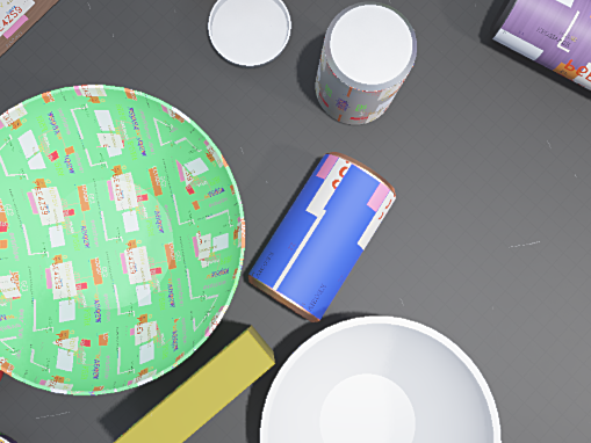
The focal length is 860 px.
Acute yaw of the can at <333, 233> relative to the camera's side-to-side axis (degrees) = 58
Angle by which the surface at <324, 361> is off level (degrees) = 53
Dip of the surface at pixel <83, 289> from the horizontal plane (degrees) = 0
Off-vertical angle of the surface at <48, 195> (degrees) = 48
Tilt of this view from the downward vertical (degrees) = 6
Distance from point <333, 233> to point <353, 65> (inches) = 5.0
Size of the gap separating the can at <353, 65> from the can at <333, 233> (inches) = 1.3
